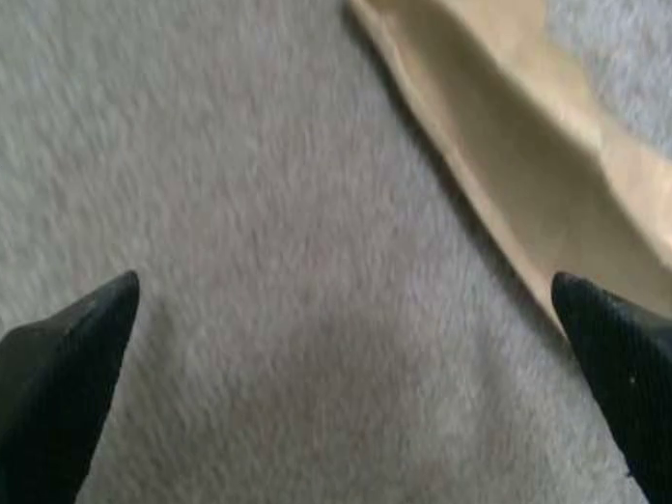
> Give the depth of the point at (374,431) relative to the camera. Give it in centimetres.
That's 14.9 centimetres.
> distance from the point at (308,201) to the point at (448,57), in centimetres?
Estimated: 6.4 centimetres.
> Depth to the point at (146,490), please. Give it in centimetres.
Depth: 12.3 centimetres.
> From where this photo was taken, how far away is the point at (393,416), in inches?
It's 6.0 inches away.
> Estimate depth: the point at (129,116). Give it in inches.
About 5.1 inches.
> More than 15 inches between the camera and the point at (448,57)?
nope
